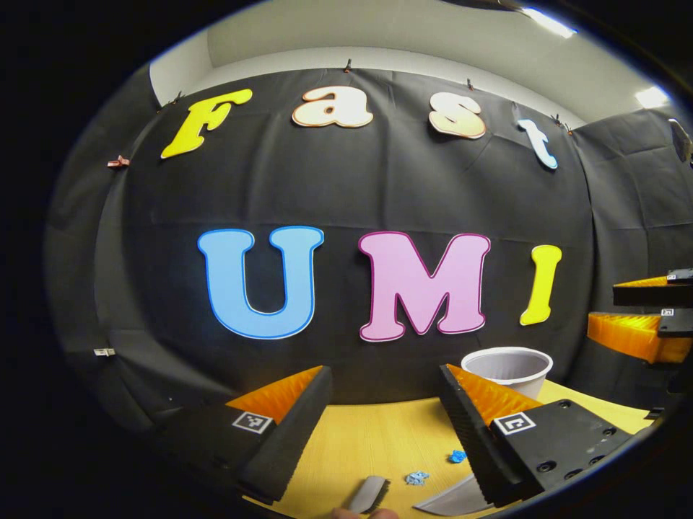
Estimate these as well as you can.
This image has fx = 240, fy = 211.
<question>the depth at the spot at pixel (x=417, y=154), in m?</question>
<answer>I'd estimate 0.361 metres.</answer>
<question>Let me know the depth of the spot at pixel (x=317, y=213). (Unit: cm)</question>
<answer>36.8 centimetres.</answer>
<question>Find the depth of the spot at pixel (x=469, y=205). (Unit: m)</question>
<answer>Roughly 0.366 metres.</answer>
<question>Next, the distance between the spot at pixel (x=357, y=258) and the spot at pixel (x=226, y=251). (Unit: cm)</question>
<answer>About 23.2 centimetres apart.</answer>
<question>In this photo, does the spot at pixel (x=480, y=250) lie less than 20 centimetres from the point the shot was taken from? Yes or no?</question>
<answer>no</answer>
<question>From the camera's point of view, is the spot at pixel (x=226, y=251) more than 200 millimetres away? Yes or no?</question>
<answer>yes</answer>
